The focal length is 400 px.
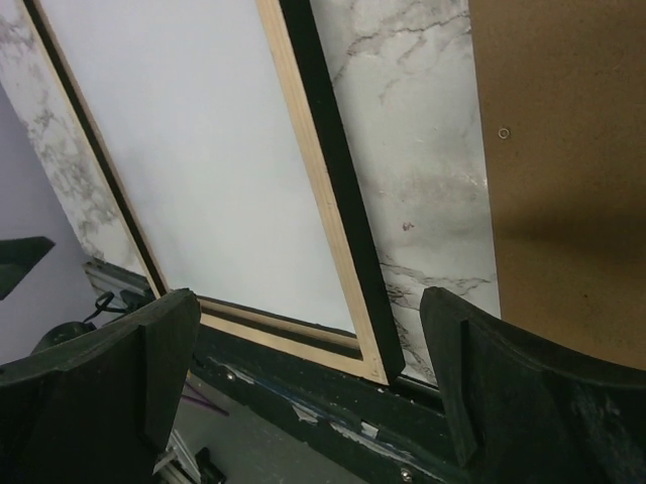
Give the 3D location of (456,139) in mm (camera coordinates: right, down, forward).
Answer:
(56, -45, 169)

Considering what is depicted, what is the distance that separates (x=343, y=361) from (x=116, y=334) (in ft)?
0.609

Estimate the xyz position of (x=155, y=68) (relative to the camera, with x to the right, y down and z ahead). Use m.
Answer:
(-0.129, -0.134, 0.299)

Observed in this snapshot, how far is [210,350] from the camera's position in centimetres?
48.4

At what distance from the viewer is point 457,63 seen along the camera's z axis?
15.5cm

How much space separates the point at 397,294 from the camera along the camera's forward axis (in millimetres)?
232

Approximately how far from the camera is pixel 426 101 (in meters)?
0.171

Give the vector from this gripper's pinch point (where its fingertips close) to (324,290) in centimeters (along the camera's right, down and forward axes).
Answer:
(0.5, 1.3, 12.7)

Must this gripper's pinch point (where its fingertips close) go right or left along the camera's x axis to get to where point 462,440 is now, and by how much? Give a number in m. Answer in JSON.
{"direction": "right", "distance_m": 0.044}

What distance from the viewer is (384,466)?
0.321m

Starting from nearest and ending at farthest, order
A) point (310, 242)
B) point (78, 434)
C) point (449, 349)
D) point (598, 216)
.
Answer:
point (78, 434), point (449, 349), point (598, 216), point (310, 242)

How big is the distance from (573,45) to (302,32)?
11.7cm

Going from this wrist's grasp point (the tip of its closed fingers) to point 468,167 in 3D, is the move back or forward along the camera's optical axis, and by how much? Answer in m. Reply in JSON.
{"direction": "forward", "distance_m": 0.021}

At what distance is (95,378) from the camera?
0.082 meters

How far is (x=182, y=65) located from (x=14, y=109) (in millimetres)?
529

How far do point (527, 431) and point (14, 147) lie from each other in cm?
82.0

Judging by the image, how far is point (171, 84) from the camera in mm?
294

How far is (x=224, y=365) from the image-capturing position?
18.36 inches

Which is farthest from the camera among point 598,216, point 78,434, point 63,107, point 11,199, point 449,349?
point 11,199

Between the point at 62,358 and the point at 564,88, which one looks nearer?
the point at 62,358

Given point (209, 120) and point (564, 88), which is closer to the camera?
point (564, 88)

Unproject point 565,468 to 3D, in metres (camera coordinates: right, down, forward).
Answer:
(0.040, 0.038, 0.066)

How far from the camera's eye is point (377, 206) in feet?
0.701

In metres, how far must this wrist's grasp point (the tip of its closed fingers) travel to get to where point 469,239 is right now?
0.085

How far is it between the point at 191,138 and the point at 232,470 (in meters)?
0.585

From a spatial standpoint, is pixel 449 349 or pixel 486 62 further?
pixel 486 62

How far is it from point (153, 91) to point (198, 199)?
9.2cm
